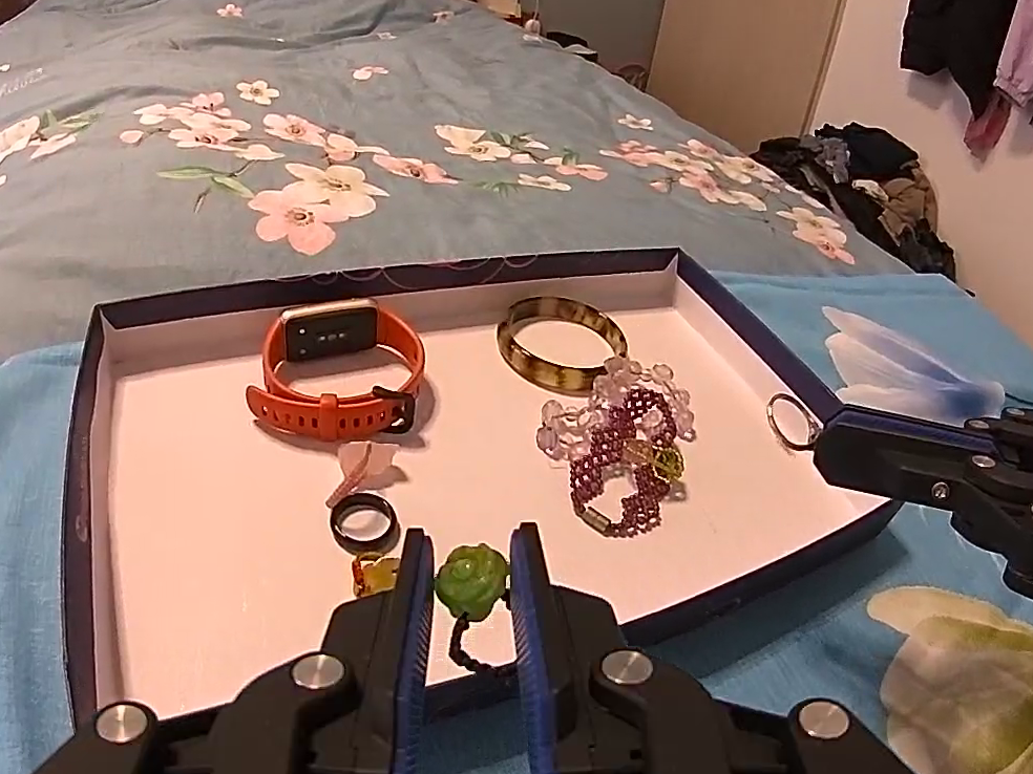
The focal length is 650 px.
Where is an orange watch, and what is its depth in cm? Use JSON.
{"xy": [334, 327], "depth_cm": 26.5}
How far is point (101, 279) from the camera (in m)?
0.398
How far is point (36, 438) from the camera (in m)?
0.214
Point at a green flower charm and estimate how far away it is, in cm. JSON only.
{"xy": [473, 574], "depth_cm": 12.3}
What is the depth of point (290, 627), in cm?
17.9
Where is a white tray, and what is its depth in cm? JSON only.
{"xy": [211, 574], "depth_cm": 18.8}
